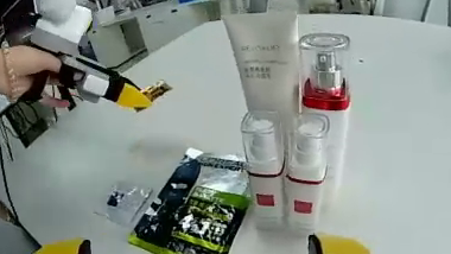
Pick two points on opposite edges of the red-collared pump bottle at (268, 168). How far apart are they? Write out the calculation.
Actual size ≈ 2.7 cm
Edge pixels: (248, 171), (284, 167)
Apparent size = √((284 - 248)² + (171 - 167)²) = 36 px
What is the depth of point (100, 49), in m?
3.441
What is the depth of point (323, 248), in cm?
8.7
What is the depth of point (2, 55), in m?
0.216
